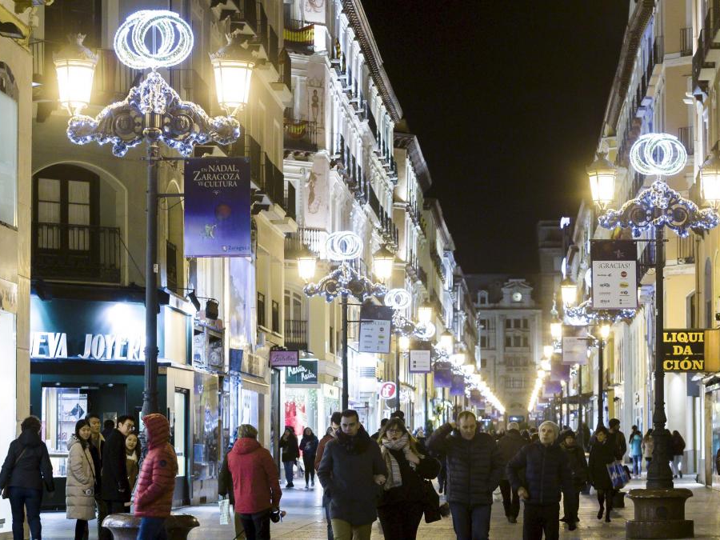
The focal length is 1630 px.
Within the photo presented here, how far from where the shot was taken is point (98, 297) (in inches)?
1156

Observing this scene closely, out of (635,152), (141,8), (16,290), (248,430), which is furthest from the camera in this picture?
(141,8)

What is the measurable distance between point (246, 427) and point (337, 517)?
6.41 ft

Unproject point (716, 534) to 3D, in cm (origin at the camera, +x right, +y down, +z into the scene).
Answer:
(529, 392, 2419)

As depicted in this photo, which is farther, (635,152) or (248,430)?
(635,152)

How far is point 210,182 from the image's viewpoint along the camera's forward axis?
19.9 meters

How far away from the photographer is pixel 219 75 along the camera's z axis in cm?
1897

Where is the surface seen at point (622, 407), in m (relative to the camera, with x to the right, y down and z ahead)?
(12.33, 6.48, 76.74)

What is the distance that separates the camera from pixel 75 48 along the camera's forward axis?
62.9 ft

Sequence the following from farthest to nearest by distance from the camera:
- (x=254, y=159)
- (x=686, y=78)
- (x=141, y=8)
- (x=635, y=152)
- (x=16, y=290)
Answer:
(x=686, y=78) > (x=254, y=159) > (x=141, y=8) > (x=635, y=152) > (x=16, y=290)

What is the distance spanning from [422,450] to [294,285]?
112 feet

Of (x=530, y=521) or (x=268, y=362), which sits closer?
(x=530, y=521)

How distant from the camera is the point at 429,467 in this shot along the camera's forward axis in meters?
16.2

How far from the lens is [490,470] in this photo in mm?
16315

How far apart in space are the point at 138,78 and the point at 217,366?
9.41 metres

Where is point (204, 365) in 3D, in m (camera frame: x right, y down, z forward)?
(-3.26, 1.99, 34.23)

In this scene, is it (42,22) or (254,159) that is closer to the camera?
(42,22)

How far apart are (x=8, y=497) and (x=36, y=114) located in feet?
38.7

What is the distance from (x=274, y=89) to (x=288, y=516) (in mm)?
16636

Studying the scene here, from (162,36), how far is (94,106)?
1169 cm

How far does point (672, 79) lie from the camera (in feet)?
174

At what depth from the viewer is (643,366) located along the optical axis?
6400 cm

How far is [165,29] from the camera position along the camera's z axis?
18.1 meters
